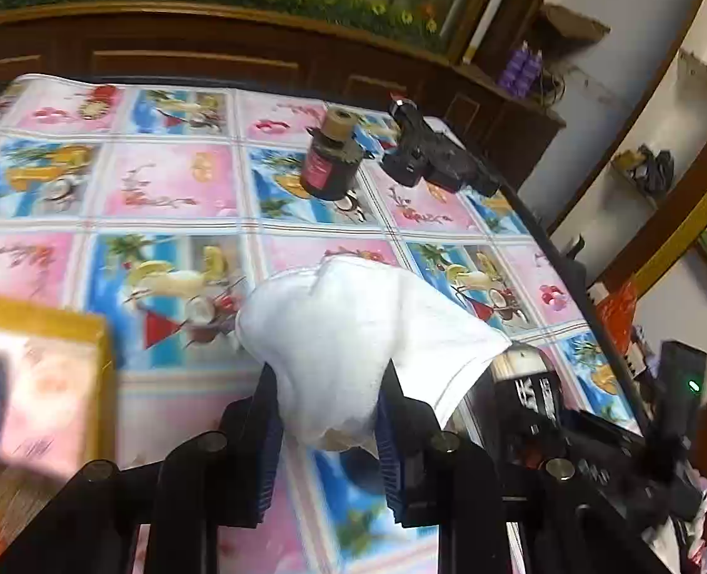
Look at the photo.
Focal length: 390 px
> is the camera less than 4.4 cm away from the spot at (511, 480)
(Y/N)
N
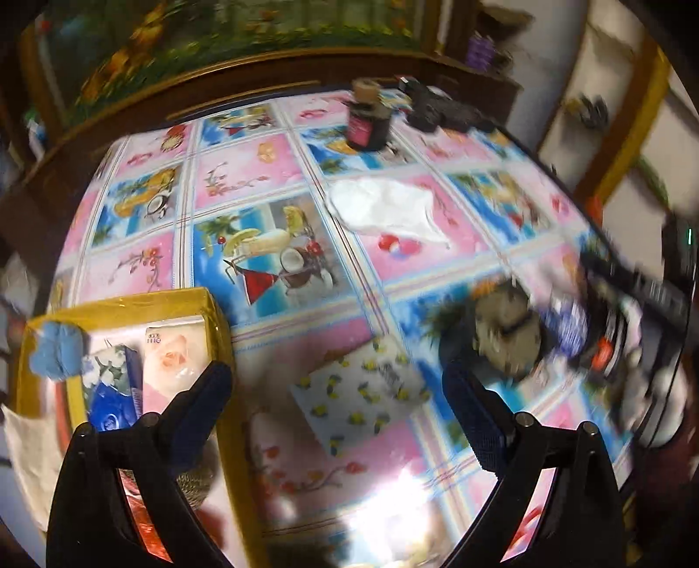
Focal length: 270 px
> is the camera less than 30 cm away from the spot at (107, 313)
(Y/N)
Y
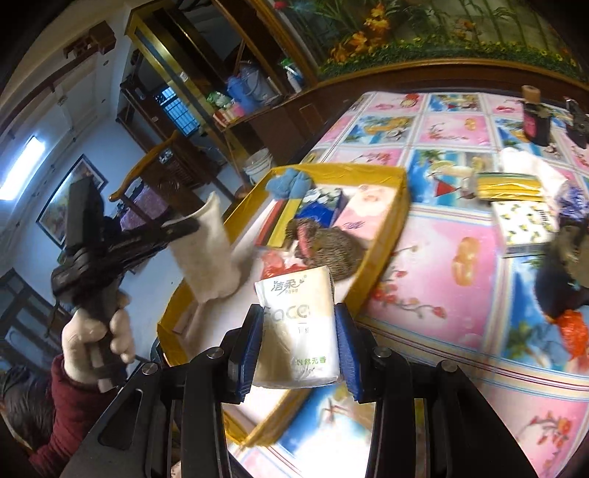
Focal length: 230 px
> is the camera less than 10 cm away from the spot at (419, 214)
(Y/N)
N
